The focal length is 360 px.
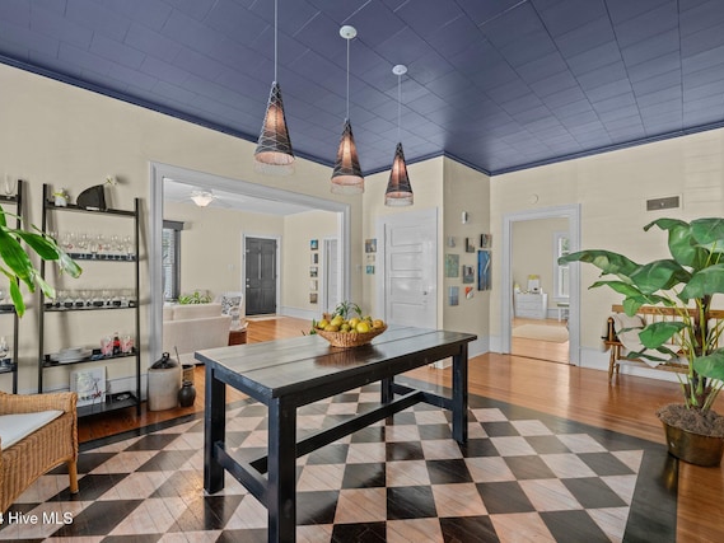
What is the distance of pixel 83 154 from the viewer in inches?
122

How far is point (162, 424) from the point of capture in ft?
9.64

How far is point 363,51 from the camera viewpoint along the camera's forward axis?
2.58 metres

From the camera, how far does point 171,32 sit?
240cm

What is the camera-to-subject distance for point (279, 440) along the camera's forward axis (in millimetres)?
1516

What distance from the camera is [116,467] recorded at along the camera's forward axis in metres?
2.28

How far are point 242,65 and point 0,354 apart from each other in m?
2.81

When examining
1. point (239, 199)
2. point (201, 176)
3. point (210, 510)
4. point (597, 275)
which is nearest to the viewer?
point (210, 510)

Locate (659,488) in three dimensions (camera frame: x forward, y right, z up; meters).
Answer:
(2.08, 1.75, -1.28)

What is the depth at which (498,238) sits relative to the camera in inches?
220

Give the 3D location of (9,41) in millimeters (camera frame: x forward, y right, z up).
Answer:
(2530, -2480, 1622)

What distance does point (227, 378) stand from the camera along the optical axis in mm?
1808

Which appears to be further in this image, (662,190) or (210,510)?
(662,190)

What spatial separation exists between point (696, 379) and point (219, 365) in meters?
3.15

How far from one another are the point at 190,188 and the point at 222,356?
612 cm

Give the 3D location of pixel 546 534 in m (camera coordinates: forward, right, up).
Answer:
(1.72, 0.89, -1.27)

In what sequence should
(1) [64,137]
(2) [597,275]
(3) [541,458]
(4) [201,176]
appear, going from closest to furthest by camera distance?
1. (3) [541,458]
2. (1) [64,137]
3. (4) [201,176]
4. (2) [597,275]

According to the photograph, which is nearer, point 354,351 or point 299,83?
point 354,351

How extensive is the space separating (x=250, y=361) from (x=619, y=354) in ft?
14.3

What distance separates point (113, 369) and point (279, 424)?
2611mm

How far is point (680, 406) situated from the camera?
2.55 m

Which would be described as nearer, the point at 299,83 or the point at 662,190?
the point at 299,83

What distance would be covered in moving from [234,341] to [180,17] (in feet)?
15.7
